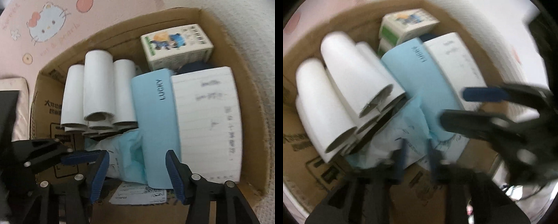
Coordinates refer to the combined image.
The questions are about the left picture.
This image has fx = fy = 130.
For the crumpled pale-blue bag located at x=128, y=155 and the surface at x=204, y=154, whose distance to the camera is larger?
crumpled pale-blue bag located at x=128, y=155
What's the length of the vector from the crumpled pale-blue bag located at x=128, y=155 to the surface at x=188, y=181, in cm? Just the number.
10.9
depth of the surface at x=179, y=19
Give it in cm. Just the number.
13.7
Check which of the surface at x=216, y=38 and the surface at x=55, y=122 is farther from the camera.
surface at x=55, y=122
